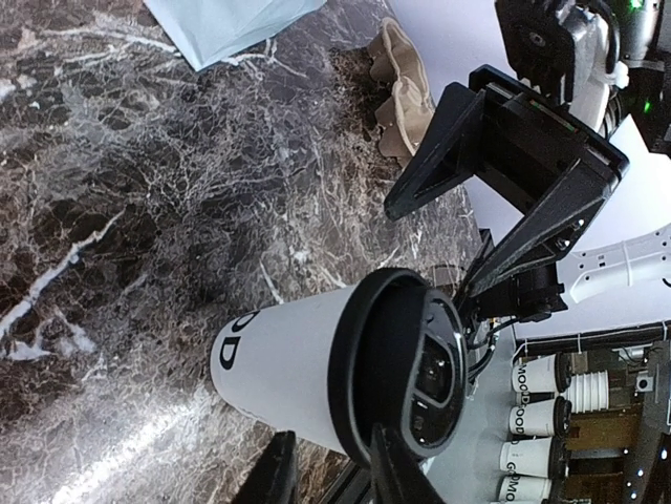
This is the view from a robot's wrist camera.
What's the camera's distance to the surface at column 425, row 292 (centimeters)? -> Around 12.9 cm.
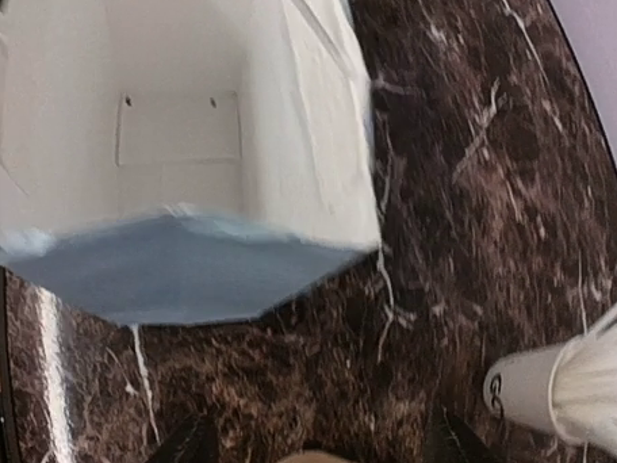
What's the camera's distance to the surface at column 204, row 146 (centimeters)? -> Around 40.2 cm.
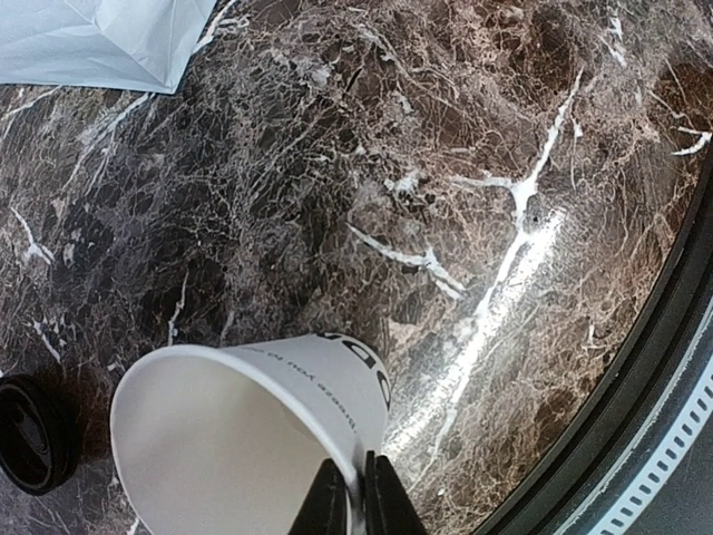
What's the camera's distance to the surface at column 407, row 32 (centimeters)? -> Around 19.7 cm.
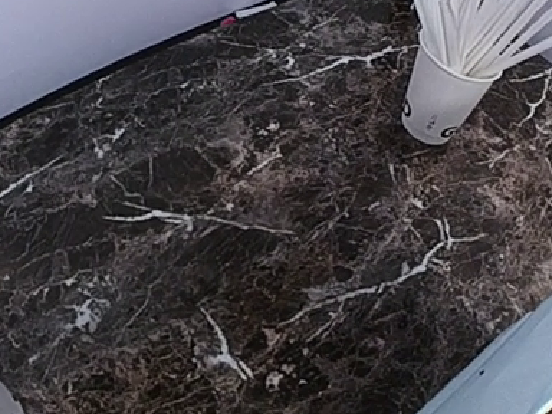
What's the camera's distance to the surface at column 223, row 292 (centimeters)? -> Around 40.0 cm.
